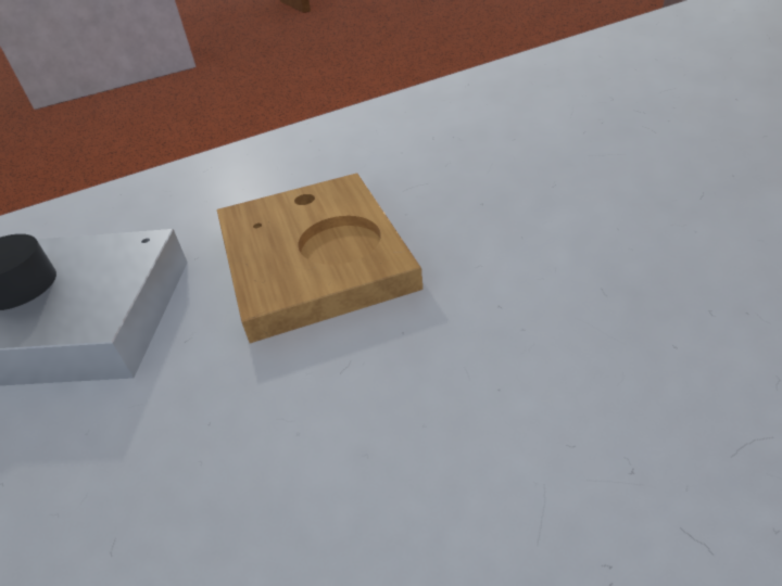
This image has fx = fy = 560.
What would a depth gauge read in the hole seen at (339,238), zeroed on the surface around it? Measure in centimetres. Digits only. 0.6
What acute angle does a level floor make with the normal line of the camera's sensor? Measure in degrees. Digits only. 41
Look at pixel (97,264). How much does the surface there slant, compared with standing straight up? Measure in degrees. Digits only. 90
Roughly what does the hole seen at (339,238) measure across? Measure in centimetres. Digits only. 4.0
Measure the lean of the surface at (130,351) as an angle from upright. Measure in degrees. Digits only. 0
